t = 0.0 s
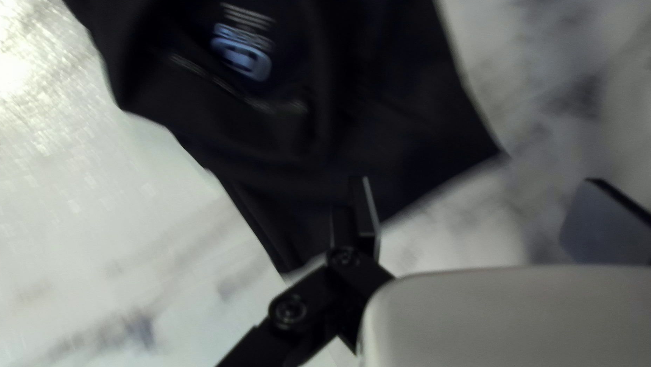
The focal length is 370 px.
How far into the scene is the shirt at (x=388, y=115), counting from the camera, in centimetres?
About 33 centimeters
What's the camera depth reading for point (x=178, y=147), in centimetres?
About 30 centimeters
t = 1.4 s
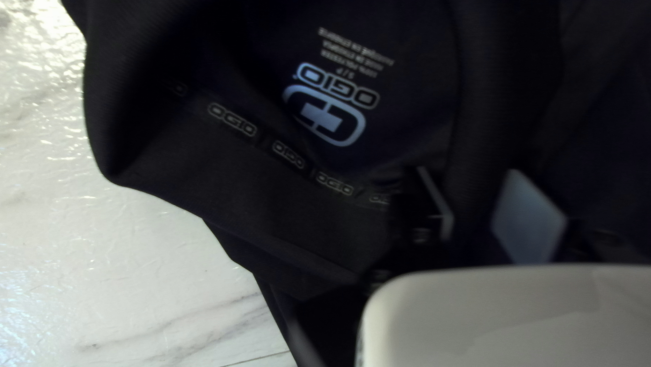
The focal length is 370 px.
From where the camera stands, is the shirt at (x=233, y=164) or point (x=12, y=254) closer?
The shirt at (x=233, y=164)
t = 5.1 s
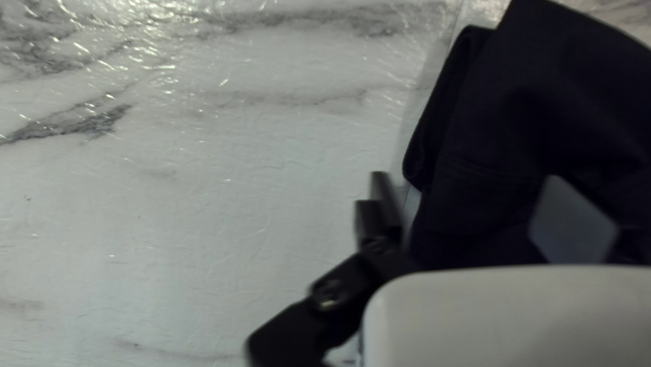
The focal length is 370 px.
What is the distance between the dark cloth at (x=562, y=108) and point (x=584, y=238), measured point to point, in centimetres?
About 5 centimeters
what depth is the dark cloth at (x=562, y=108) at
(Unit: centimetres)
About 14 centimeters
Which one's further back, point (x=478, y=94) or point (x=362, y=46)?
Point (x=362, y=46)
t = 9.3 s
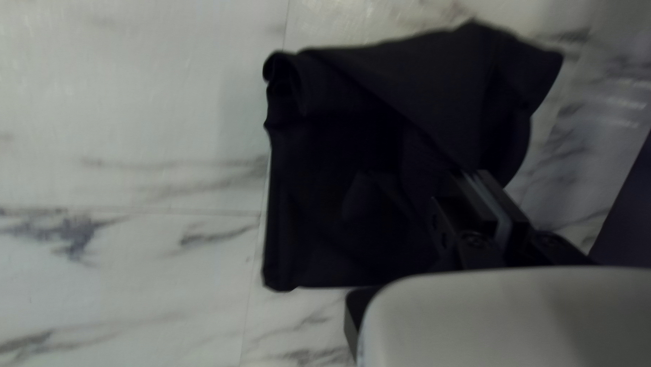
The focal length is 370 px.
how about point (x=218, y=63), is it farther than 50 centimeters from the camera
No
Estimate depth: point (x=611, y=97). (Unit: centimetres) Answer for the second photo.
About 16 centimeters
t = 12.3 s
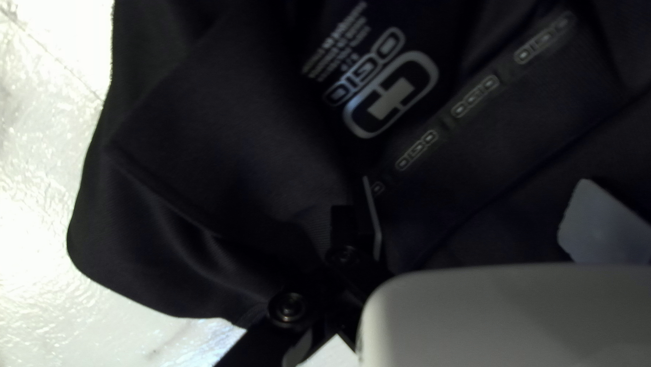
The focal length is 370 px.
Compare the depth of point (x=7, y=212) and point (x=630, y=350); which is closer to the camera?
Point (x=630, y=350)
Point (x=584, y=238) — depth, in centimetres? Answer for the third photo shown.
About 13 centimeters
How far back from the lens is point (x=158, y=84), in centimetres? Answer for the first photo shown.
About 24 centimeters
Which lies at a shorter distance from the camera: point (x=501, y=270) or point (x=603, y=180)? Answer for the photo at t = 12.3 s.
Point (x=501, y=270)
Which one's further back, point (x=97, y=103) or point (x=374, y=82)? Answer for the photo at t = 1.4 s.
Point (x=374, y=82)
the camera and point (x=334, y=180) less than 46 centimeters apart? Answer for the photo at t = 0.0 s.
Yes
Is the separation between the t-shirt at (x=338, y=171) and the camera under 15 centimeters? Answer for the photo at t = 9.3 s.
No
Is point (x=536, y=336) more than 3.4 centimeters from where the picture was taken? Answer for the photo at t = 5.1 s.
Yes
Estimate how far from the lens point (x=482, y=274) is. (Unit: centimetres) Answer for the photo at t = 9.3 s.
About 8 centimeters
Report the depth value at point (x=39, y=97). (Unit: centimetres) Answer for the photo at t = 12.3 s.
About 19 centimeters
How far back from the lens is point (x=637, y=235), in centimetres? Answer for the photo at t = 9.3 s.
About 49 centimeters
